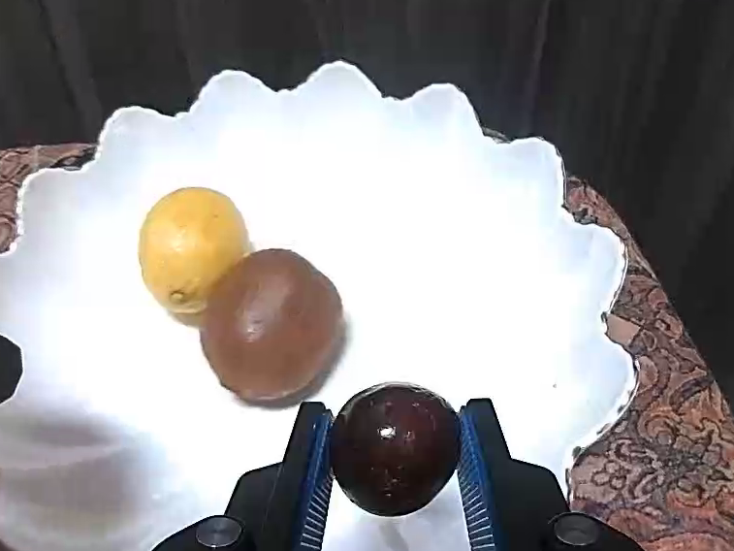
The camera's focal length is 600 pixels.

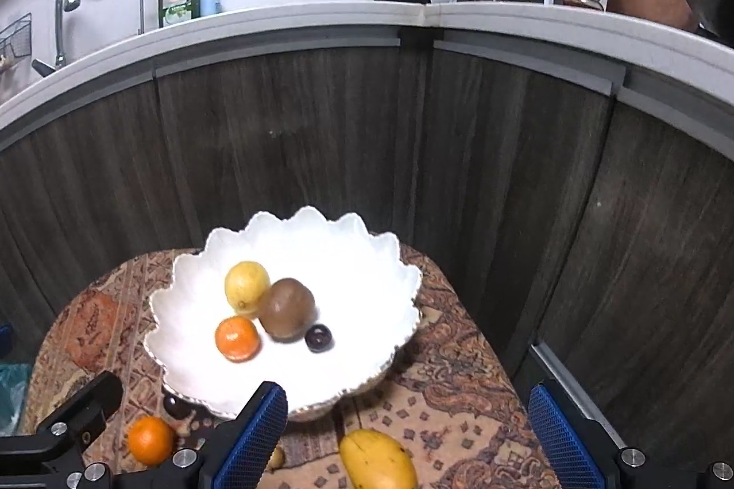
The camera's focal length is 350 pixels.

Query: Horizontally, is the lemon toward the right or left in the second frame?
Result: left
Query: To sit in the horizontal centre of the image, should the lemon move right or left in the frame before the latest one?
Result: right
